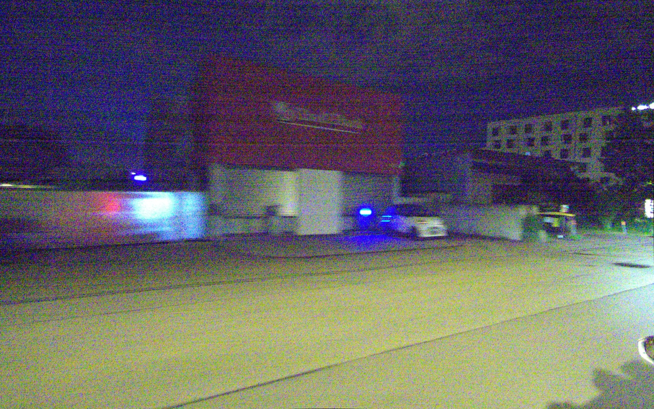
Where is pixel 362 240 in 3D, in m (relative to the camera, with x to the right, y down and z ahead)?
(1.34, 1.29, 13.43)

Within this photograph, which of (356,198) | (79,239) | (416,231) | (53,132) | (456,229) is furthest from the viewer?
(53,132)

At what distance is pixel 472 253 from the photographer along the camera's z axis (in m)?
10.9

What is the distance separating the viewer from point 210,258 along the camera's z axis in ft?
29.4

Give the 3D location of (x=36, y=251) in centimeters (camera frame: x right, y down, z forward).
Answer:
(-900, 131, 1030)

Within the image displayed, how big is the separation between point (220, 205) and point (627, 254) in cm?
1502

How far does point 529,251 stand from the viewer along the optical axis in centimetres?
1180

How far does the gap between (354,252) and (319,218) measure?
586 centimetres

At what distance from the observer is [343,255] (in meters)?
9.90

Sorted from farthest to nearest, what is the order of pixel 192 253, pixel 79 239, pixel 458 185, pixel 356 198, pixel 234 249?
1. pixel 458 185
2. pixel 356 198
3. pixel 79 239
4. pixel 234 249
5. pixel 192 253

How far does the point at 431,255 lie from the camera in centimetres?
1022

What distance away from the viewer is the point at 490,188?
31.3 m

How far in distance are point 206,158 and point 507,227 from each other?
14.2 meters

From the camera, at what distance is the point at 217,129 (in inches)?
536

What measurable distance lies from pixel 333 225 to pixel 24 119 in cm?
5025

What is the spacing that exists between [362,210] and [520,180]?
26746mm

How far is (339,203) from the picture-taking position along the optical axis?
16.9 meters

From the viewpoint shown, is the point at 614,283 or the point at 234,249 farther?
the point at 234,249

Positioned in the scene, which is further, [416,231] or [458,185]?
[458,185]

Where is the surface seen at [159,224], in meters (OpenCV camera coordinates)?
(-6.53, 0.66, 12.87)

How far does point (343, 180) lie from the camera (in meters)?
17.0

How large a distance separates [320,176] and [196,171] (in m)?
6.52

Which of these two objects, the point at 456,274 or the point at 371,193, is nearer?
the point at 456,274
